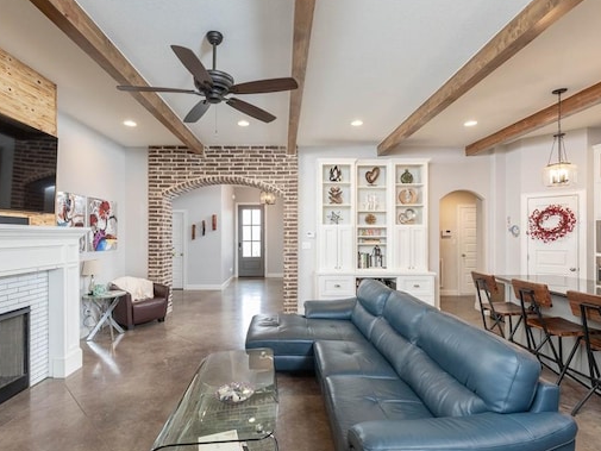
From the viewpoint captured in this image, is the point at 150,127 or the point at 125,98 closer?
the point at 125,98

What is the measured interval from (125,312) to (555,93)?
19.4ft

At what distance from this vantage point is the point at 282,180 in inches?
230

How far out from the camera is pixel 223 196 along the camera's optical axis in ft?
28.6

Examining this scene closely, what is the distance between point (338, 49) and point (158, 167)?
395cm

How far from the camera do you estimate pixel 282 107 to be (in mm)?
4061

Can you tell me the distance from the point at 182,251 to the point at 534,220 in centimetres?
730

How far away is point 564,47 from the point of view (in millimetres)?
2893

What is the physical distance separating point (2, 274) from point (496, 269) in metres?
6.70

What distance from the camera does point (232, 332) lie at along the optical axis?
4666 millimetres

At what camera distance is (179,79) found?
3287mm

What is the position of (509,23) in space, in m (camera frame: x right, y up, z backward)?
(1.48, 1.44, -2.53)

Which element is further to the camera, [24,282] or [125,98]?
[125,98]

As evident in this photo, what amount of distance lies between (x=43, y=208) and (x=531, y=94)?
16.9 feet

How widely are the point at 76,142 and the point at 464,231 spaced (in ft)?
24.5

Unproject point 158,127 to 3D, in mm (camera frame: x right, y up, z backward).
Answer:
(-1980, 1353, -4668)

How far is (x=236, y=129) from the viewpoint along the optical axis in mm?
4887

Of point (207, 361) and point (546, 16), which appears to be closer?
point (546, 16)

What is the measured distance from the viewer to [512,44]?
8.34ft

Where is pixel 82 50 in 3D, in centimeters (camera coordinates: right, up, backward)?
(-172, 138, -264)

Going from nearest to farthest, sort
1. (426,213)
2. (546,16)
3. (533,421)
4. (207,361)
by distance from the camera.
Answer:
(533,421)
(546,16)
(207,361)
(426,213)

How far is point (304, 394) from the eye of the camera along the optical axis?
2845 millimetres

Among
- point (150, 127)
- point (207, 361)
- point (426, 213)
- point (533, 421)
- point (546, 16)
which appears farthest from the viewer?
point (426, 213)
